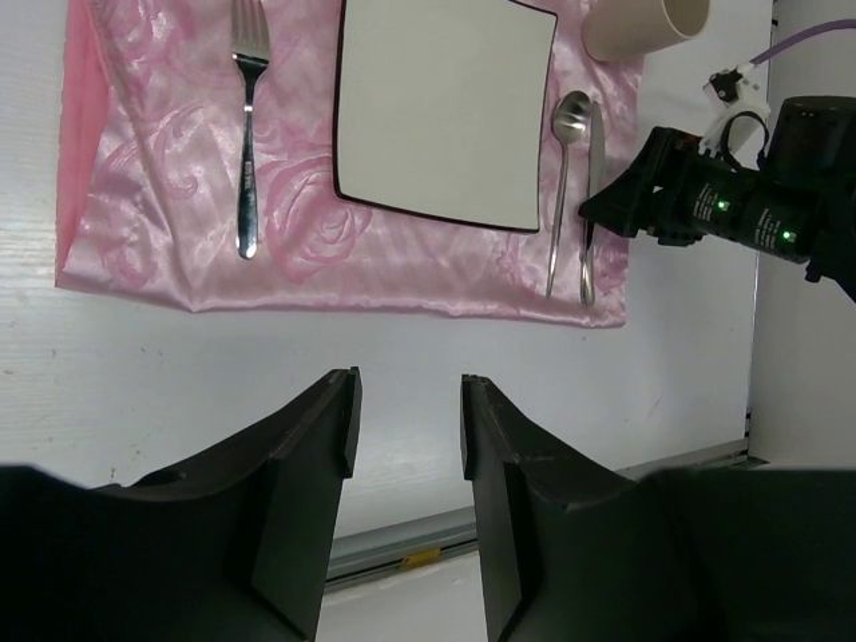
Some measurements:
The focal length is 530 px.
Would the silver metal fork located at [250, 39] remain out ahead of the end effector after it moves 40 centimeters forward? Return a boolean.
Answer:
False
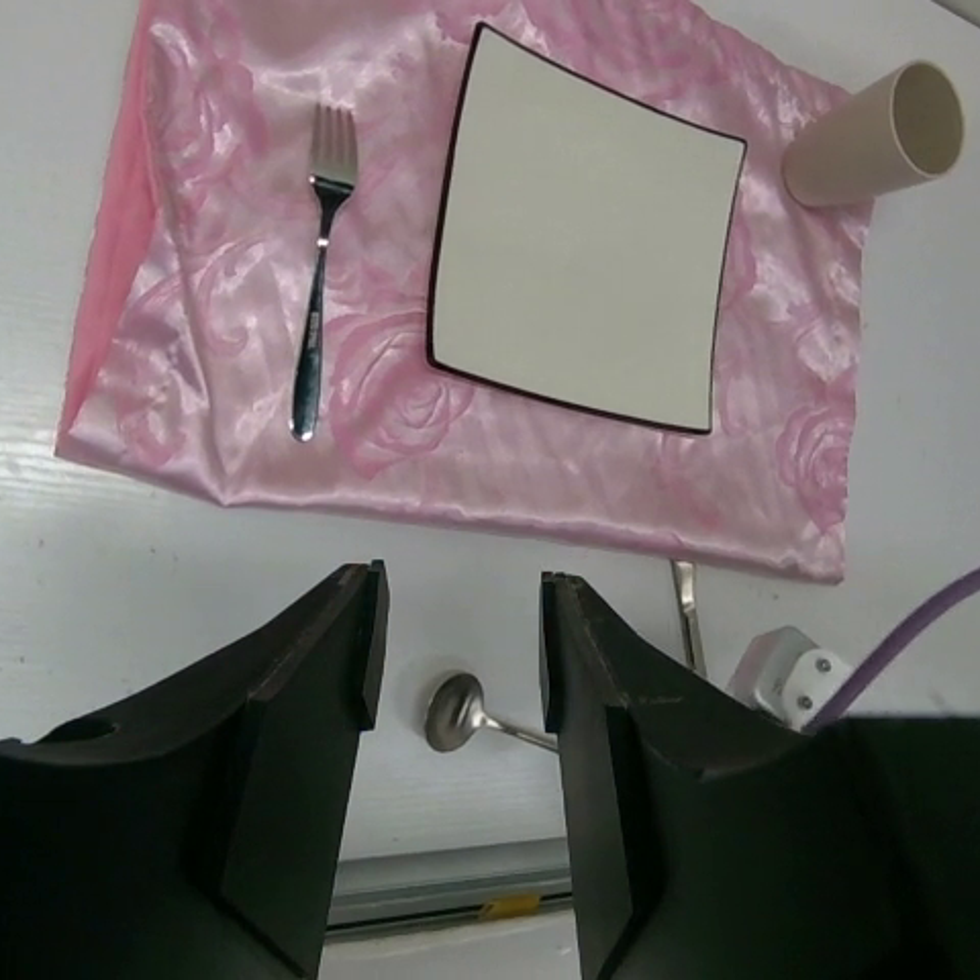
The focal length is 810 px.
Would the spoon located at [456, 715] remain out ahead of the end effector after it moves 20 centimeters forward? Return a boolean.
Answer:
False
